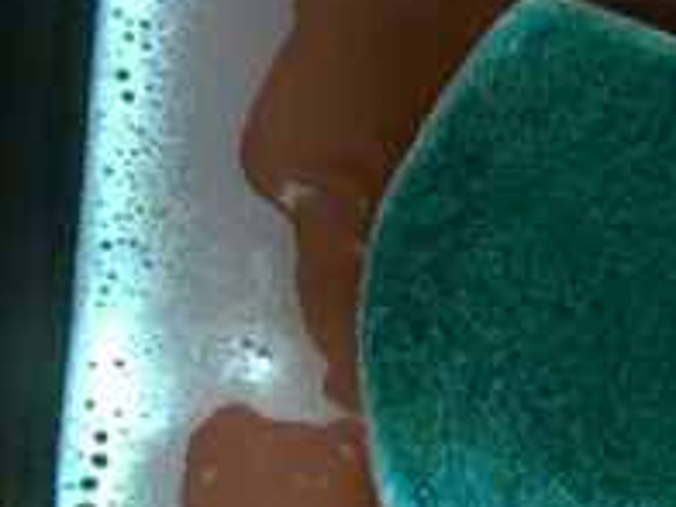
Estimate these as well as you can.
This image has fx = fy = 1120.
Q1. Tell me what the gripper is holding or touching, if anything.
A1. No gripper fingers are visible, so I can't tell whether it is holding or touching anything.

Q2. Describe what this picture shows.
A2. A close-up shows a rough green pad with a curved edge, like a sponge, over a brown and whitish surface with dark specks and a dark strip on the left.

Q3. Which object lies further away from the lens, the green sponge near (674, 377) or pixel (305, 50)?
A3. Pixel (305, 50).

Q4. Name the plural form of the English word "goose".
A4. The plural of "goose" is "geese".

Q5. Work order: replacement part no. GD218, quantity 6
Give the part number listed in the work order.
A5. The part number is GD218.

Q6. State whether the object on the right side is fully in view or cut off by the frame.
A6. It is cut off by the edge of the frame.

